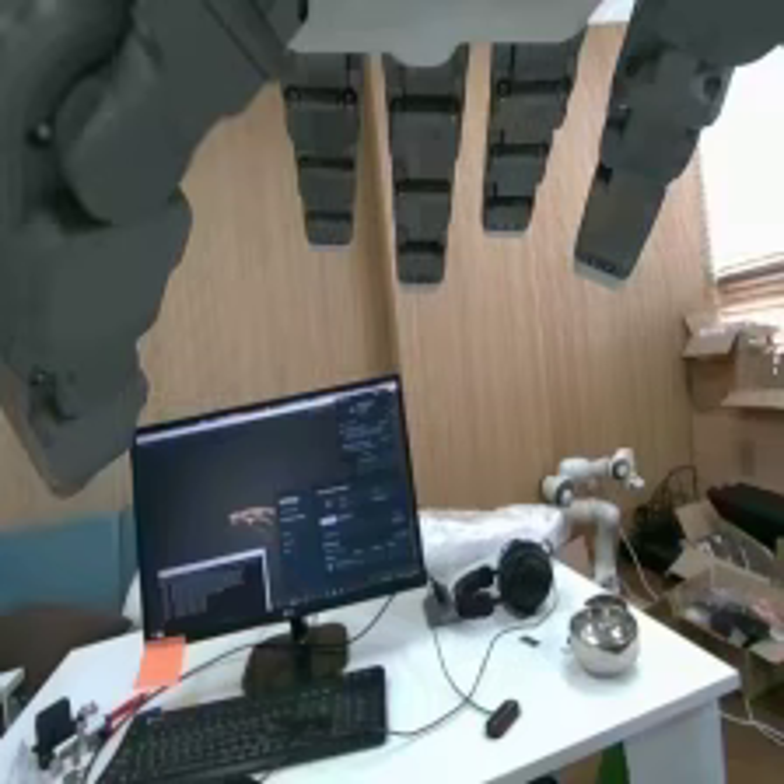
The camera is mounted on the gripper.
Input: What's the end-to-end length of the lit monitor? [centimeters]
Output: About 53.3 cm.
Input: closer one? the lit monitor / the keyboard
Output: The keyboard.
